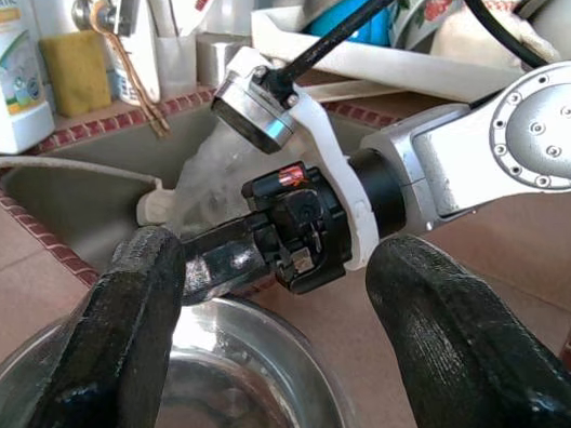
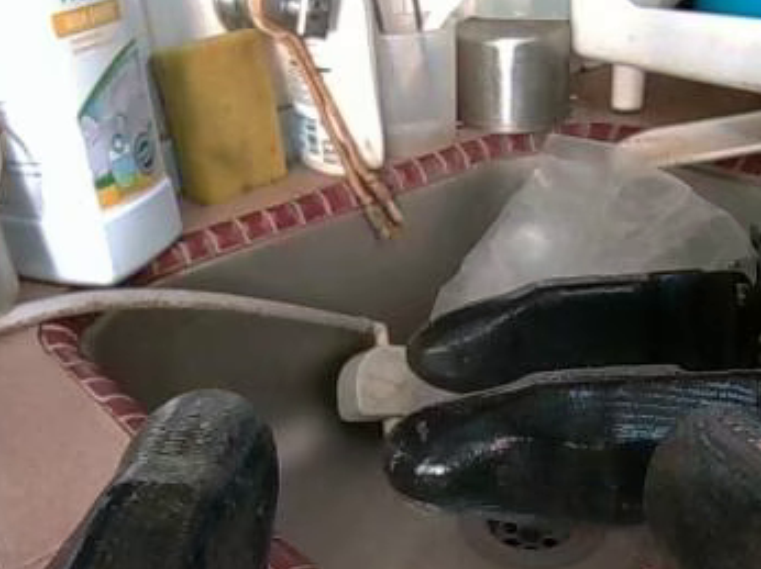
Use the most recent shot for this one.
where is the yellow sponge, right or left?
left
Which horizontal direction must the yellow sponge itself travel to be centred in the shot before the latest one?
right
